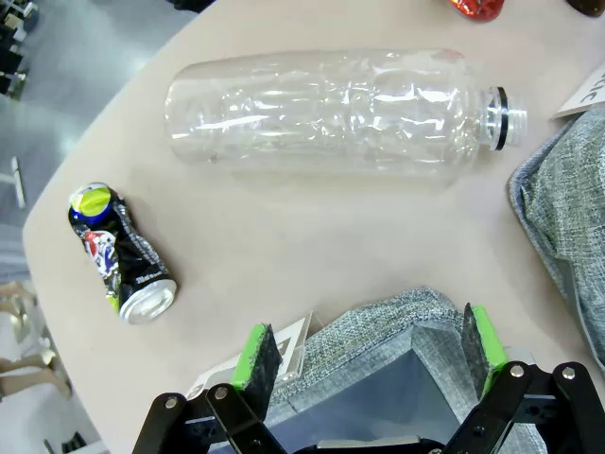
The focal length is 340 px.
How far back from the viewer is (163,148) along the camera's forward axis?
11.98 inches

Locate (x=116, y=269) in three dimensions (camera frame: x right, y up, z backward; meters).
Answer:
(-0.153, -0.030, -0.253)

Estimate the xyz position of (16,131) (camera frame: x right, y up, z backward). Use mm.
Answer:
(-2251, 788, -1935)

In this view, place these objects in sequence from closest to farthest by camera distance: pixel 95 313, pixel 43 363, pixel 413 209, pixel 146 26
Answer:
pixel 413 209 → pixel 95 313 → pixel 43 363 → pixel 146 26

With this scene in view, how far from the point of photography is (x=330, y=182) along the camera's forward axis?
0.253 meters

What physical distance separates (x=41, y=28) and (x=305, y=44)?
346.4cm

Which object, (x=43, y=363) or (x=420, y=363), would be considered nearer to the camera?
(x=420, y=363)

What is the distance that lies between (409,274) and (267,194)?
123 mm

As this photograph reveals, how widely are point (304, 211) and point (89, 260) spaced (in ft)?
0.810

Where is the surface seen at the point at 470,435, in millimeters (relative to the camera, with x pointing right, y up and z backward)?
(39, -47, -63)

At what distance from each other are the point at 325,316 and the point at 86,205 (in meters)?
0.232

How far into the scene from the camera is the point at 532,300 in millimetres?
202

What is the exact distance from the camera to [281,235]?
0.260 metres

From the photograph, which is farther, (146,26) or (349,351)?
(146,26)

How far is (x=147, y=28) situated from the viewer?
1.520 m

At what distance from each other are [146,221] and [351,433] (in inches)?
10.03

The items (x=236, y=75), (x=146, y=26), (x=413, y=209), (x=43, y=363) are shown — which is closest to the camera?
(x=236, y=75)

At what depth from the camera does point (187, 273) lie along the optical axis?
0.282m

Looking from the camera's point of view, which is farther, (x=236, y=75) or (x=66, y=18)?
(x=66, y=18)

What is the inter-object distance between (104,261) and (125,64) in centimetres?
177.2

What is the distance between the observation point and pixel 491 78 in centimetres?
22.3

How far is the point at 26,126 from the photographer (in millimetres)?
1869

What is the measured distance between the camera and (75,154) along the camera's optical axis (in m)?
0.350
